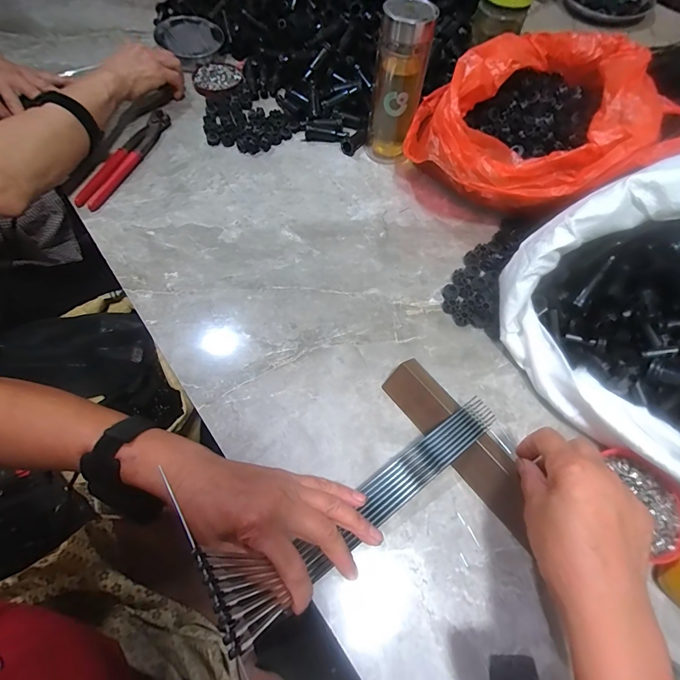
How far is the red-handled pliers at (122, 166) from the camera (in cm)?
53.4
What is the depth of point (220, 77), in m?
0.62
